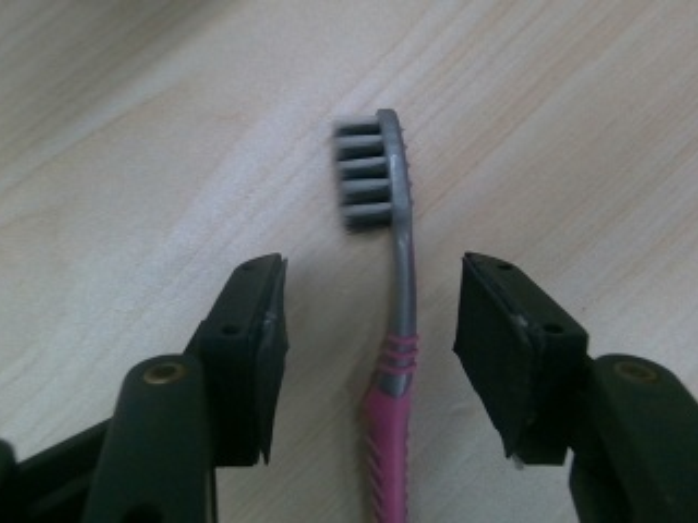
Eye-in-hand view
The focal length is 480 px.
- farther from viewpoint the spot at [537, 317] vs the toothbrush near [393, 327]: the toothbrush near [393, 327]
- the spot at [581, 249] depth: 5.3 in
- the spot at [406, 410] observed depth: 4.7 in
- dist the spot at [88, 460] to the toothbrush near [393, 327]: 3.1 in
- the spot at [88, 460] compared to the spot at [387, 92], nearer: the spot at [88, 460]
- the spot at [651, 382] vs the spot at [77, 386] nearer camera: the spot at [651, 382]
